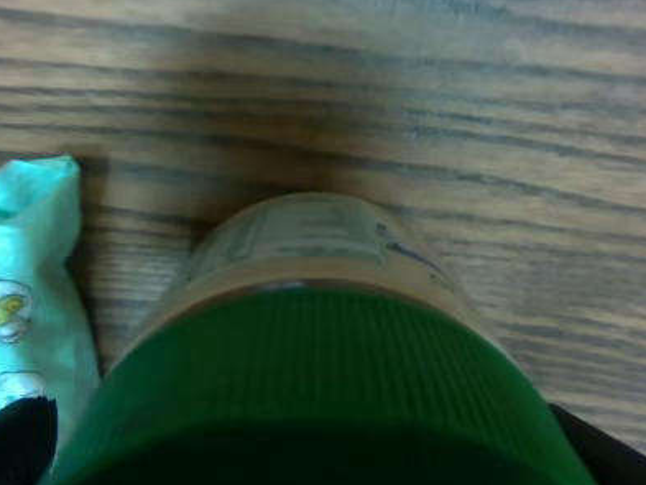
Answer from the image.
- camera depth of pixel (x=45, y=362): 10.5 cm
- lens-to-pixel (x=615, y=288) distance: 12.9 cm
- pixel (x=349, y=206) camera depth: 11.3 cm
